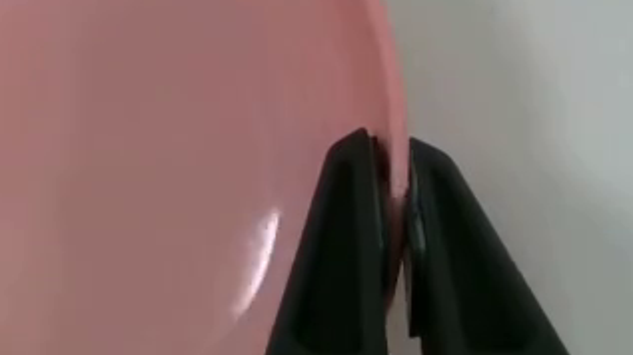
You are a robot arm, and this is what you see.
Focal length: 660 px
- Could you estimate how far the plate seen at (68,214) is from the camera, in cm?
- Roughly 18.0 cm from the viewpoint.
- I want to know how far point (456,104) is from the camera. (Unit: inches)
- 6.4 in, roughly.
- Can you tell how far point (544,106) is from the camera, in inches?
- It's about 6.2 in away.
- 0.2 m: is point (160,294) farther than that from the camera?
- No
